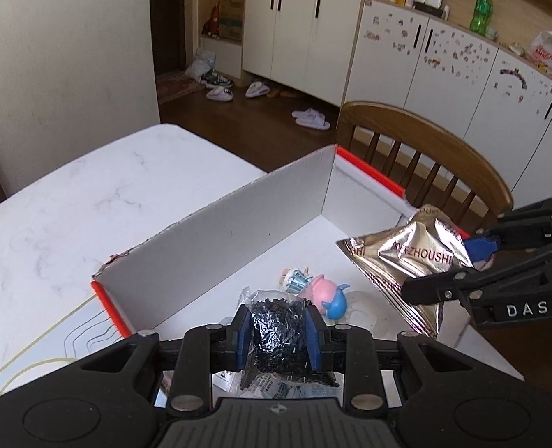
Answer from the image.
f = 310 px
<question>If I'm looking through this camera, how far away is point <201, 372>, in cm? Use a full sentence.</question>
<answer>Looking through the camera, point <201, 372> is about 7.2 centimetres away.</answer>
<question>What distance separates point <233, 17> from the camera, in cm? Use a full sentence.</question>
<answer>Looking through the camera, point <233, 17> is about 214.9 centimetres away.</answer>
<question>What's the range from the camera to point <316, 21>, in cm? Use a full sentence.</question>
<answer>Point <316, 21> appears at a camera distance of 164.4 centimetres.</answer>
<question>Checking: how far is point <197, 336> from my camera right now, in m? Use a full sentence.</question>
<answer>The estimated depth of point <197, 336> from the camera is 0.093 metres.</answer>
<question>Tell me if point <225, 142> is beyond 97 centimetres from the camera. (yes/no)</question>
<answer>Yes</answer>
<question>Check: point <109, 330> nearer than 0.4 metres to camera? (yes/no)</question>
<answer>Yes</answer>
